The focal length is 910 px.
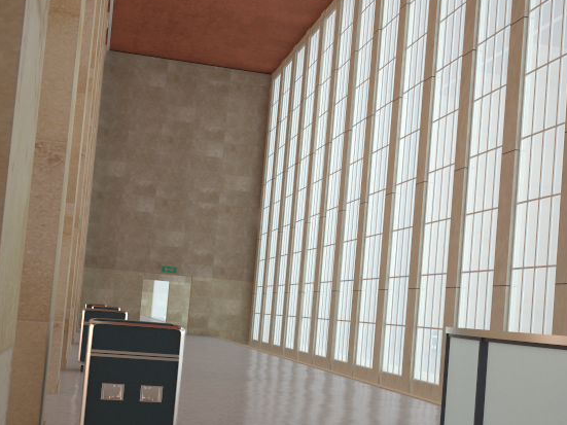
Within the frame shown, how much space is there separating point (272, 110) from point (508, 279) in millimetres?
38014

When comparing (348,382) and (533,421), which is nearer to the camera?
(533,421)

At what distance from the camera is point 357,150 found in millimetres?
38441

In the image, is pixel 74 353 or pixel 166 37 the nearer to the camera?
pixel 74 353

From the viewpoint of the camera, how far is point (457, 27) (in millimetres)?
28598

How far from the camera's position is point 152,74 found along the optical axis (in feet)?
193

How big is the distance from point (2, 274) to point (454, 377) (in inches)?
294

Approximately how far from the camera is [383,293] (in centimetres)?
3245

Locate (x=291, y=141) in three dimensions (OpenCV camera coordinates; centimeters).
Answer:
(50, -403, 5228)

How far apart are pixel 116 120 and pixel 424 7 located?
3037 cm

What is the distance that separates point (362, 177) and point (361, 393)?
1599 centimetres

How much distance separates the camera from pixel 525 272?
72.7 feet

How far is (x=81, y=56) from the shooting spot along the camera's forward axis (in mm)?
17416

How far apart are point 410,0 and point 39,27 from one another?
29772 mm

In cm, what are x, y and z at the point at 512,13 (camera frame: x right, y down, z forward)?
(613, -530, 2426)

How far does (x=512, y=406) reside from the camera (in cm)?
858

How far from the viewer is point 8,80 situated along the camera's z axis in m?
4.19

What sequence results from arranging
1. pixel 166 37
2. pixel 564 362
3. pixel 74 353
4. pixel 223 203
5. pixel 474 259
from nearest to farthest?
pixel 564 362 → pixel 474 259 → pixel 74 353 → pixel 166 37 → pixel 223 203

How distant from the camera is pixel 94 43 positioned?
2409cm

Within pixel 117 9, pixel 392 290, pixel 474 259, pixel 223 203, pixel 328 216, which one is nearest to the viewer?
pixel 474 259

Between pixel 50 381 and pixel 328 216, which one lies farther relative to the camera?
pixel 328 216

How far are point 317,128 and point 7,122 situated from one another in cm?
4219

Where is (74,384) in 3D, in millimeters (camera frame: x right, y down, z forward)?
(-4270, 3530, 18827)
